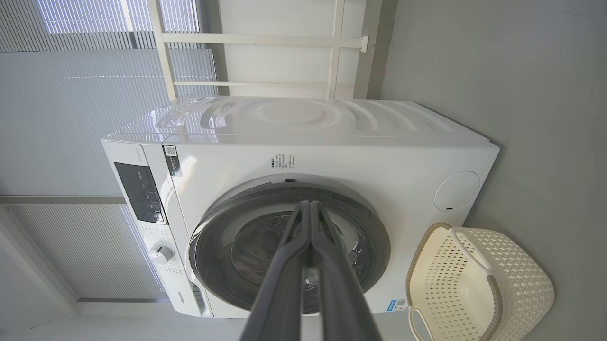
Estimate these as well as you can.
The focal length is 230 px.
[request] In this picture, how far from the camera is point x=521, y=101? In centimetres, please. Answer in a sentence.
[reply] That's 44 cm.
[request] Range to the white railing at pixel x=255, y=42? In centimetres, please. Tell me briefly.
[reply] 106 cm or so.
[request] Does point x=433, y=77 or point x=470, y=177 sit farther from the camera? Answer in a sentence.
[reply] Point x=433, y=77 is deeper.
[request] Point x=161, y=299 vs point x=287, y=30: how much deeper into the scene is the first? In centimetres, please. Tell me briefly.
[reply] Around 92 cm deeper.
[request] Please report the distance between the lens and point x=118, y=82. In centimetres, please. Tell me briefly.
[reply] About 115 cm.
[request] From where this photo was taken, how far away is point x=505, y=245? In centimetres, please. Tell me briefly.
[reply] Depth: 42 cm.
